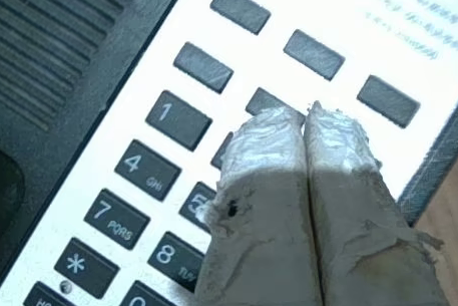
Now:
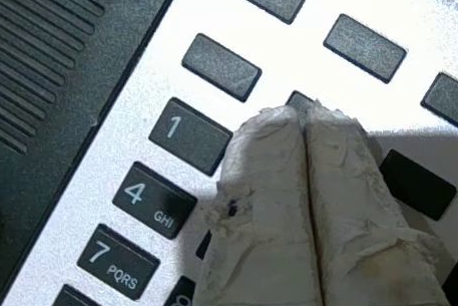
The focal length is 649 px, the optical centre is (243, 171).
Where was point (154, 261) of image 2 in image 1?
[146, 218]
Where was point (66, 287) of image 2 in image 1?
[74, 239]
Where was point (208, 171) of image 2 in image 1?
[191, 146]
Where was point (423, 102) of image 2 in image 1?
[358, 97]
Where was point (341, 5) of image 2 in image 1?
[296, 22]
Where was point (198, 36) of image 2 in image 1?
[186, 44]
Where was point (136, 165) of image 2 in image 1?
[134, 141]
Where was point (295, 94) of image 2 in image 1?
[259, 90]
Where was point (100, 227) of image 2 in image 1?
[104, 190]
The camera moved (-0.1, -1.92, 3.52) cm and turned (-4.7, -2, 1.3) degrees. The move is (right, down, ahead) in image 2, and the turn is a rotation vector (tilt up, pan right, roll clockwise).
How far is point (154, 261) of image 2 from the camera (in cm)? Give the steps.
In image 1: (146, 218)
Lens distortion: small
Without the rotation = (146, 218) rotated by (4.7, 2, -1.3) degrees = (170, 167)
Parallax in y = 167 - 261 = -94 px
Pixels from centre = 167 - 171 = -4 px
Depth = (focal length * move down - pixels from centre * move ahead) / parallax = (649 * (-1.92) - (-4) * 3.52) / (-94) = (-1246.08 - (-14.08)) / (-94) = -1232 / (-94) = 13.1 cm
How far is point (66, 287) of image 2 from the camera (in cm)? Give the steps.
In image 1: (74, 239)
Lens distortion: small
Without the rotation = (74, 239) rotated by (4.7, 2, -1.3) degrees = (100, 189)
Parallax in y = 189 - 287 = -98 px
Pixels from centre = 189 - 171 = 18 px
Depth = (focal length * move down - pixels from centre * move ahead) / parallax = (649 * (-1.92) - 18 * 3.52) / (-98) = (-1246.08 - 63.36) / (-98) = -1309.44 / (-98) = 13.4 cm
